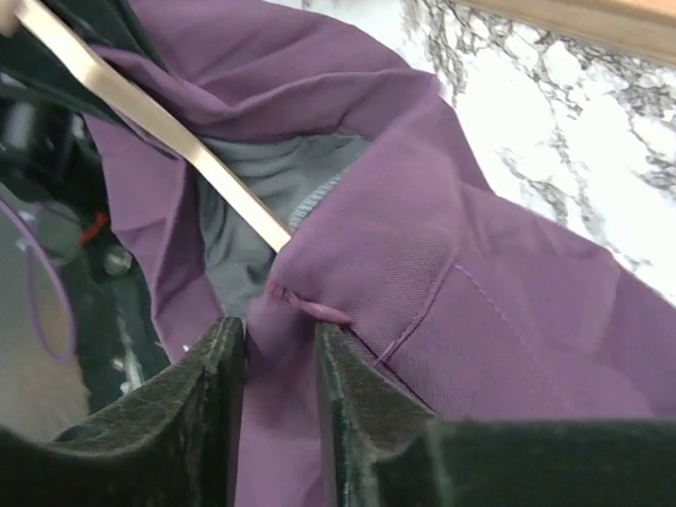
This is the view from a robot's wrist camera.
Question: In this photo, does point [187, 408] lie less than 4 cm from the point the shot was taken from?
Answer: No

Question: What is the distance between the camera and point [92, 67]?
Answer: 14.7 cm

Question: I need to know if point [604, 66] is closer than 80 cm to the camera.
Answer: Yes

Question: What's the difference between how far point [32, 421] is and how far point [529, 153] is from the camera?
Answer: 8.6 cm

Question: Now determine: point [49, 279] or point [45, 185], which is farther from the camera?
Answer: Point [49, 279]

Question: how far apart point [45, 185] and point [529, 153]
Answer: 39.8 cm

